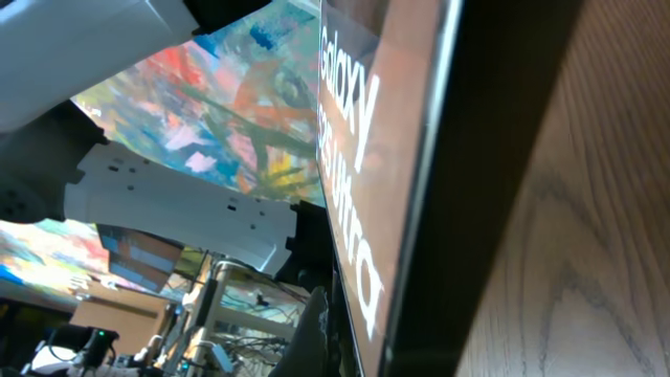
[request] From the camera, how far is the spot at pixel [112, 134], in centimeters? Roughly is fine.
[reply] about 117 centimeters
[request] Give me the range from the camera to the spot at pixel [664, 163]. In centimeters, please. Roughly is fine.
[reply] about 24 centimeters
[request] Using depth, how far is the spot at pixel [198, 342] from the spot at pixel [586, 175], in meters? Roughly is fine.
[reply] about 1.32 meters
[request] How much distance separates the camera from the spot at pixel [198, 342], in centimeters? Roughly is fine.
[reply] about 123 centimeters
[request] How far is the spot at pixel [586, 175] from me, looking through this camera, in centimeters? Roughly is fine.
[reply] about 28 centimeters
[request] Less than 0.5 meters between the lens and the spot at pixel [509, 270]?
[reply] yep
